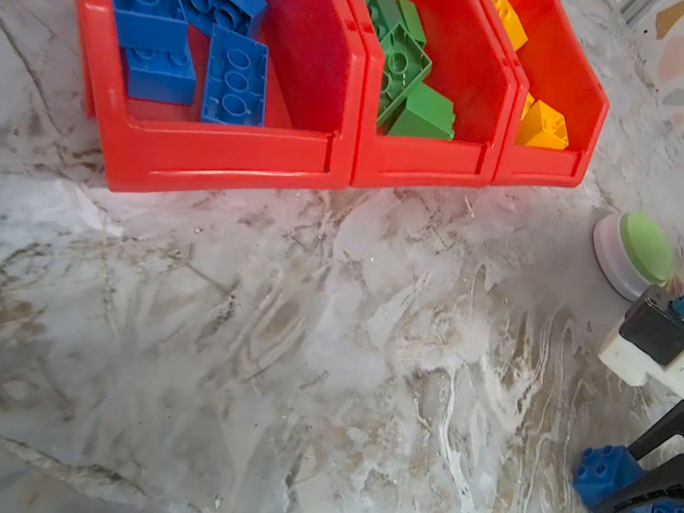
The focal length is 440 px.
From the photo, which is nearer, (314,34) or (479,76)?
(314,34)

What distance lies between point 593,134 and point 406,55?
7.36 inches

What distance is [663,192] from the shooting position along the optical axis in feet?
1.727

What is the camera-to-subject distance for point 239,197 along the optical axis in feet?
0.867

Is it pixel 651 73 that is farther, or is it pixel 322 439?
pixel 651 73

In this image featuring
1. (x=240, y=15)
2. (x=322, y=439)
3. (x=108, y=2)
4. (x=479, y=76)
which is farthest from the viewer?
(x=479, y=76)

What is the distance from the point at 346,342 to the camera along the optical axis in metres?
0.253

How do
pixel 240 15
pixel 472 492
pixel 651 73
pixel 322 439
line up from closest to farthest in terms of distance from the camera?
pixel 322 439 < pixel 472 492 < pixel 240 15 < pixel 651 73

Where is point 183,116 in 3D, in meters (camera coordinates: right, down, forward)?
(-0.086, -0.070, 0.268)

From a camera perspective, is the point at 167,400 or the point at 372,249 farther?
the point at 372,249

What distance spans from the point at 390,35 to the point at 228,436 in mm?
245

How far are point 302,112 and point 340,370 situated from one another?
148mm

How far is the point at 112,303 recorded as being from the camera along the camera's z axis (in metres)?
0.214

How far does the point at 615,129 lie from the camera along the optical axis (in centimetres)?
53.0

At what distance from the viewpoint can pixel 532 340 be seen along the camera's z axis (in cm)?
31.8

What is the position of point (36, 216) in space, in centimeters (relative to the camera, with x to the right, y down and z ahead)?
(-13.3, -1.5, 21.8)

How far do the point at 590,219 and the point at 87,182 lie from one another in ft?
1.370

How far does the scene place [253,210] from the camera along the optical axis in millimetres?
264

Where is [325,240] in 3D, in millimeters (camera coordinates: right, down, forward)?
(-9, -7, 276)

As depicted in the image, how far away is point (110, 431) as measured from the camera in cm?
19.2

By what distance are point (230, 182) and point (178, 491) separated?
135 millimetres

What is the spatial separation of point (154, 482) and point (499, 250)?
0.896ft

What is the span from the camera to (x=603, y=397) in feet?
1.063
